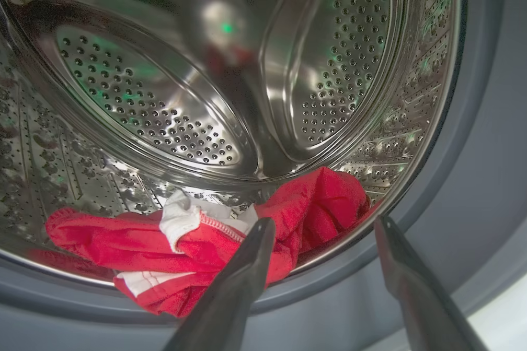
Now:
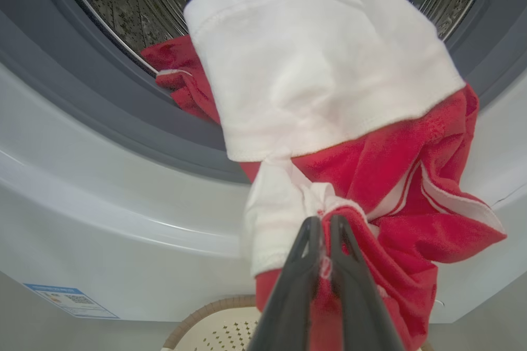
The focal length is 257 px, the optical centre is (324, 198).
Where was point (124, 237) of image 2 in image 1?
out of view
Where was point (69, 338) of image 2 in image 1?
out of view
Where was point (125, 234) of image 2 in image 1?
out of view
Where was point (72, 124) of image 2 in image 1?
out of view
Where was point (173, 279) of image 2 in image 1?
out of view
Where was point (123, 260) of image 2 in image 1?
out of view
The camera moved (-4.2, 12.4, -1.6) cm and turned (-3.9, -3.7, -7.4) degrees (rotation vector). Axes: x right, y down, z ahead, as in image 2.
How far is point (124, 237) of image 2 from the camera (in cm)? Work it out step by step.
In image 1: out of view, so can't triangulate
Depth: about 20.5 cm
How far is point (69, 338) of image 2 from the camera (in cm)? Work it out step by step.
In image 1: out of view, so can't triangulate
Depth: about 31.6 cm
